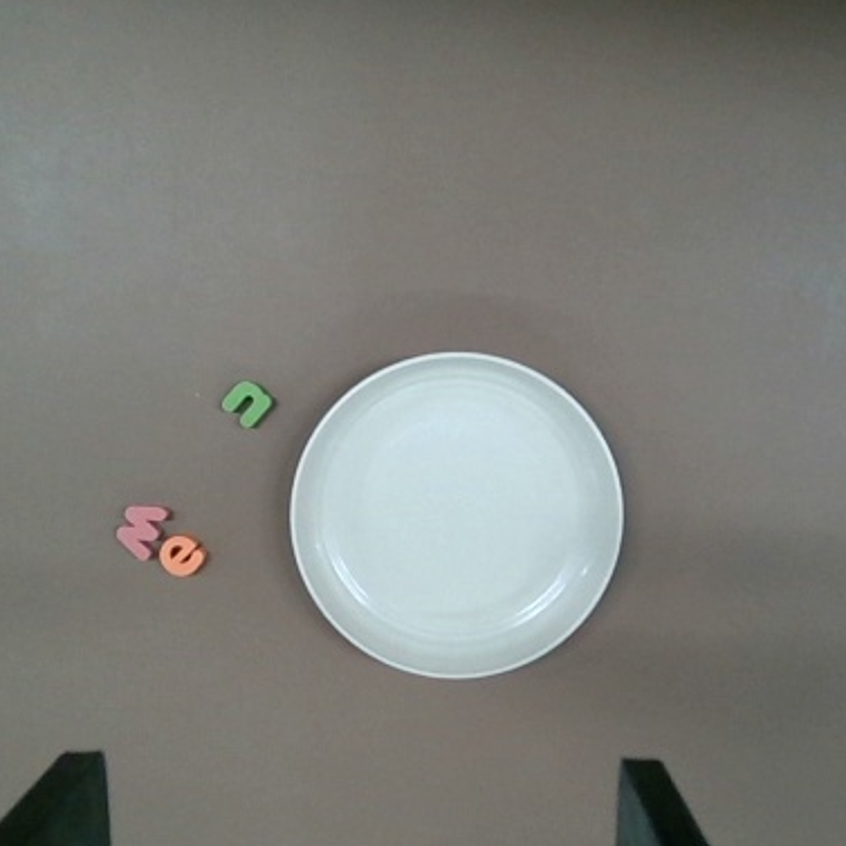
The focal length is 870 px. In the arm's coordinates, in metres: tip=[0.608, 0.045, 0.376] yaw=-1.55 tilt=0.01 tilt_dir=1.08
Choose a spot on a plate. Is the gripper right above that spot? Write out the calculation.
Plate: at (458, 485)
Where the gripper would land: (411, 492)
Error right in the image ≈ 0.029 m
Error up in the image ≈ 0.003 m
Image right, in the arm's axes = (cos(yaw), sin(yaw)) = (cos(-1.55), sin(-1.55)) = (0.021, -1.000)
Image up, in the arm's axes = (-sin(yaw), cos(yaw)) = (1.000, 0.021)
Move = error right · image right + error up · image up = 0.029 · (0.021, -1.000) + 0.003 · (1.000, 0.021) = (0.004, -0.029) m
New position = tip + move = (0.608, 0.045) + (0.004, -0.029) = (0.612, 0.016) m
Length of the move = √(0.004² + (-0.029)²) = 0.029 m
Lined up (within 0.02 m)? 0.029 ≥ 0.02, so no
